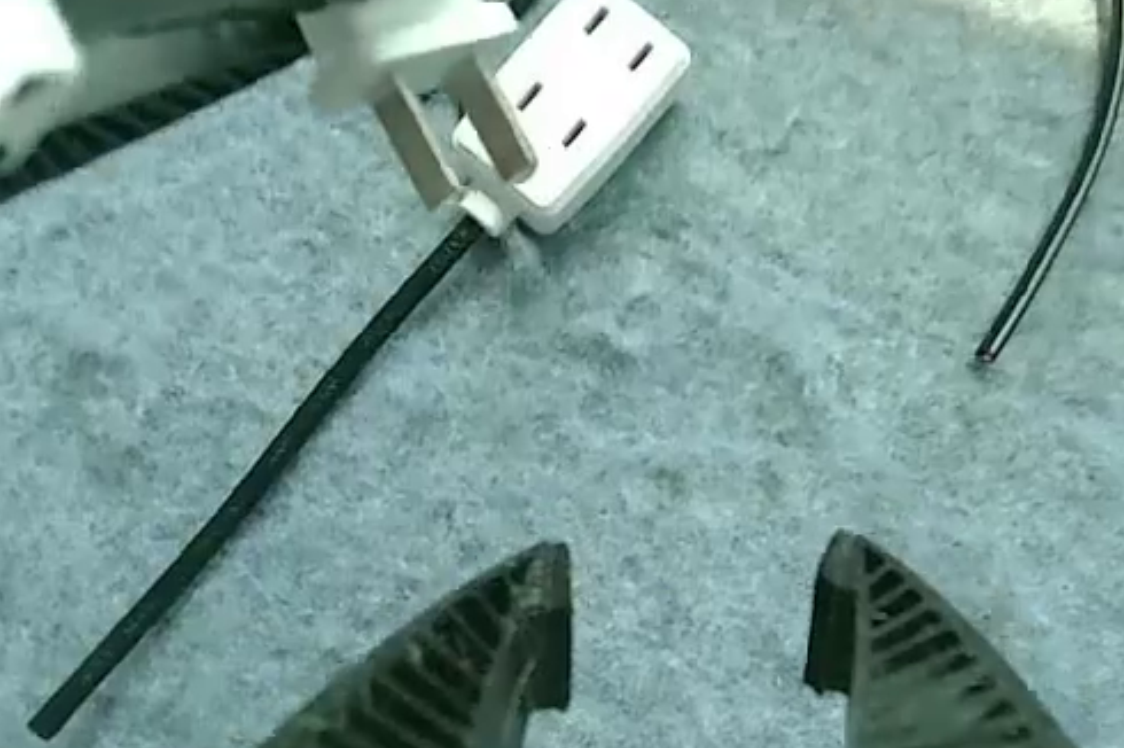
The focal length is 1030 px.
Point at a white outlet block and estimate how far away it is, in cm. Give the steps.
Pixel: (581, 81)
Edge pixels: (513, 53), (627, 153)
Size in the image = √((627 - 513)² + (153 - 53)²) = 152 px
Real size ≈ 3.0 cm
Depth = focal length · real size / size in the image = 1030 · 3.0 / 152 = 20.3 cm
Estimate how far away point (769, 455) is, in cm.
20.7
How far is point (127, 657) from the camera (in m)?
0.199
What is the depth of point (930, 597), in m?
0.121
